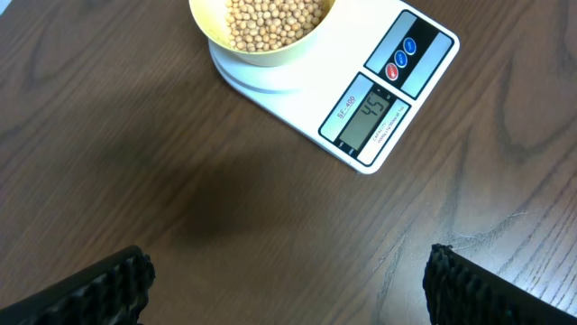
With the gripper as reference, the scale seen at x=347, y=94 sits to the right.
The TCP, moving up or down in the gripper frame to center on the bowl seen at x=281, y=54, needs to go 4.9 centimeters up.
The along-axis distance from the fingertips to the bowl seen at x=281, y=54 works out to 16.1 centimeters.
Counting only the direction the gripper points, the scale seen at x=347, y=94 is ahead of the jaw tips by 18.8 centimeters.
